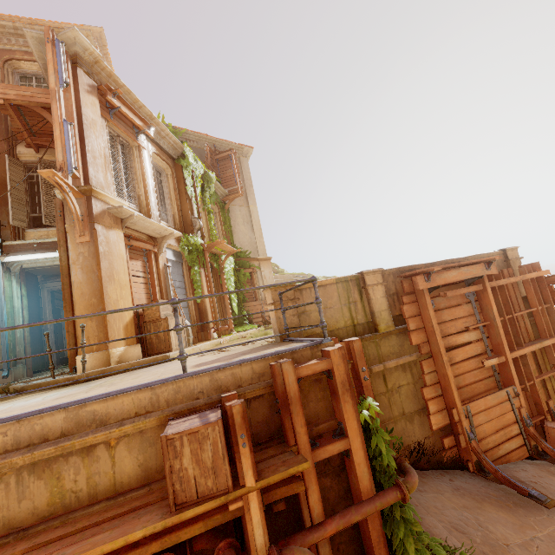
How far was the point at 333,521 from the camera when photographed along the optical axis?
3.18 metres

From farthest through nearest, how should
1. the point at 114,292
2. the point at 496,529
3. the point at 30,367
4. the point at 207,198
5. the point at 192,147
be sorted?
the point at 192,147
the point at 207,198
the point at 30,367
the point at 114,292
the point at 496,529

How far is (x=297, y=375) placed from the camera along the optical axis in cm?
348

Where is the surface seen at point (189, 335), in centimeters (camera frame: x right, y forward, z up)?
(-280, 881, -183)

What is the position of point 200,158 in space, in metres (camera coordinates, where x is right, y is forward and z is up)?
(-5.05, 18.27, 7.85)

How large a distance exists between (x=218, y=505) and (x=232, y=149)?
62.8 feet

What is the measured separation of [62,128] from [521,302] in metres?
13.1

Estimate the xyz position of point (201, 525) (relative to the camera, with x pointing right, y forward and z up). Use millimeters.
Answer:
(-771, 2818, -2515)

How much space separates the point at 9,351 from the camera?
8.70 m

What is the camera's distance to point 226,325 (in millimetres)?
11828

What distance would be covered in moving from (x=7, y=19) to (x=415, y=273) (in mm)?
21315

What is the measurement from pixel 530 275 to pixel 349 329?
5.94 meters

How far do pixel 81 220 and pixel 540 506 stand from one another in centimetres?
1106

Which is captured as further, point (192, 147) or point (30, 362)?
point (192, 147)

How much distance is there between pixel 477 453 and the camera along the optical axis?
5.92 meters

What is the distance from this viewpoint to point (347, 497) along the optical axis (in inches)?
144

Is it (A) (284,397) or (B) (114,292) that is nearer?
(A) (284,397)

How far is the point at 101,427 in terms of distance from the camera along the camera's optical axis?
3074 millimetres

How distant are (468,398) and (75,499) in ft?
25.5

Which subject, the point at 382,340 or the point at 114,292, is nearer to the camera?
the point at 382,340

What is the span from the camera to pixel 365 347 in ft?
20.7

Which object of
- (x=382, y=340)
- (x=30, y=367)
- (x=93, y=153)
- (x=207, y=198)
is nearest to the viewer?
(x=382, y=340)

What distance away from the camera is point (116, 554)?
258 cm
